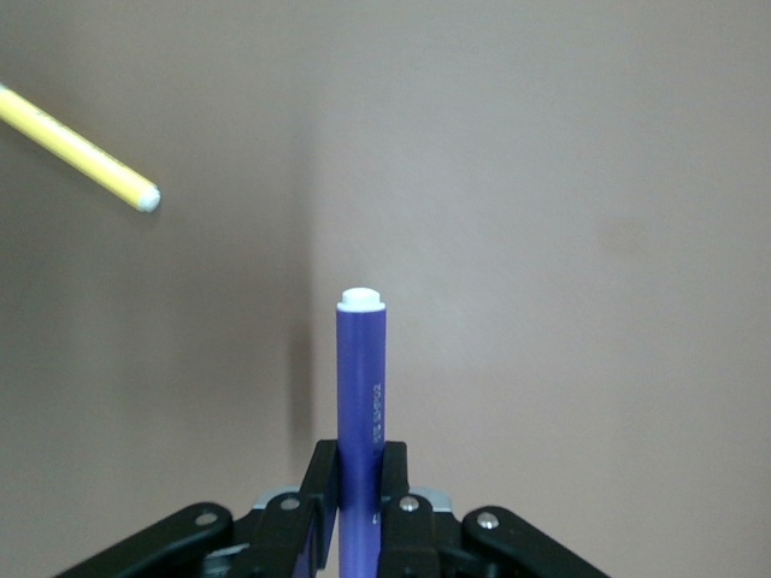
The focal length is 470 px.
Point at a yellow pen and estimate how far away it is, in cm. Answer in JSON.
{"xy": [19, 113], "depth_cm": 25.5}
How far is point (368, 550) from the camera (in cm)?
14.6
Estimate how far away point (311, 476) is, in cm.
13.6
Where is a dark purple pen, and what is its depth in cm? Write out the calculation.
Pixel: (359, 310)
Edge pixels: (337, 432), (383, 432)
Span in the image = 383 - 337 = 46 px
Real span ≈ 1.4 cm
Distance from the camera = focal length * real span / span in the image = 470 * 1.4 / 46 = 14.3 cm
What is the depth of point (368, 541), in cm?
14.6
